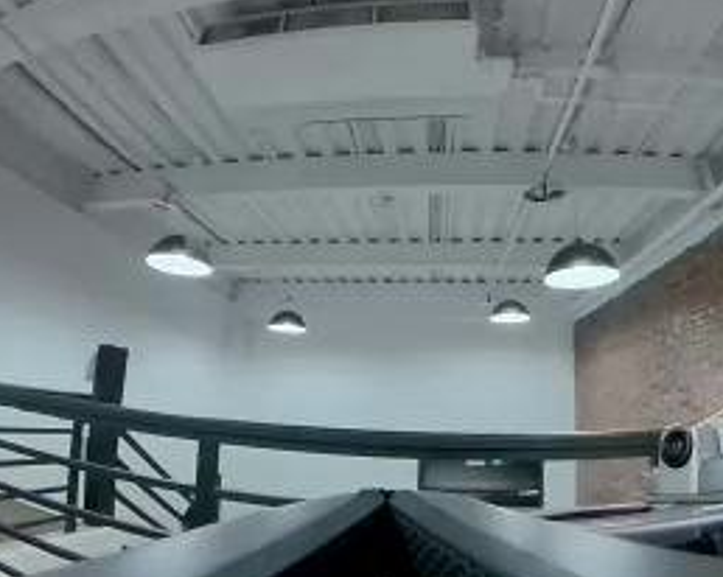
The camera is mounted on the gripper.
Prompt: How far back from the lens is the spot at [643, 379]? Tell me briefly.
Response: 395 centimeters.

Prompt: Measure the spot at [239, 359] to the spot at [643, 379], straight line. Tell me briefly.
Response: Somewhere around 508 centimeters.

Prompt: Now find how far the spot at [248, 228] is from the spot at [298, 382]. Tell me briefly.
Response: Best guess: 227 centimeters.

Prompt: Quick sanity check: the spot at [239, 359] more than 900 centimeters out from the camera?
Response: No

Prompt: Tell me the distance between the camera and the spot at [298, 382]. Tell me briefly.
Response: About 566 centimeters.

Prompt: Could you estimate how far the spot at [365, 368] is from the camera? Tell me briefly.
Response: It's 561 centimeters away.

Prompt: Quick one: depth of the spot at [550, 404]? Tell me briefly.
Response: I'd say 533 centimeters.

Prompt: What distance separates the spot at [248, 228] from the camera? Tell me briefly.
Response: Maybe 457 centimeters.

